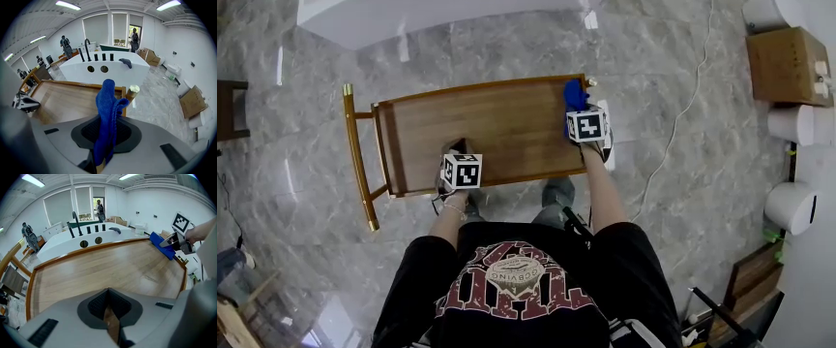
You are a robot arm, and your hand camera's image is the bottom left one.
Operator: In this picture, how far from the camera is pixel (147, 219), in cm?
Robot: The camera is 207.3 cm from pixel (147, 219).
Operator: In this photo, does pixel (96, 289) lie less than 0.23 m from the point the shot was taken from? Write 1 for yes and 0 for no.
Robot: 1
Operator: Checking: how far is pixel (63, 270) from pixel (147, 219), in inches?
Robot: Estimated: 144.1 in.
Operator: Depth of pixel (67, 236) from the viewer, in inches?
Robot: Roughly 23.5 in from the viewpoint.
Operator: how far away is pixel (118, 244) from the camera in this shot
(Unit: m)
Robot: The depth is 0.217 m.
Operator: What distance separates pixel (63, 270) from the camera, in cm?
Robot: That's 13.2 cm.
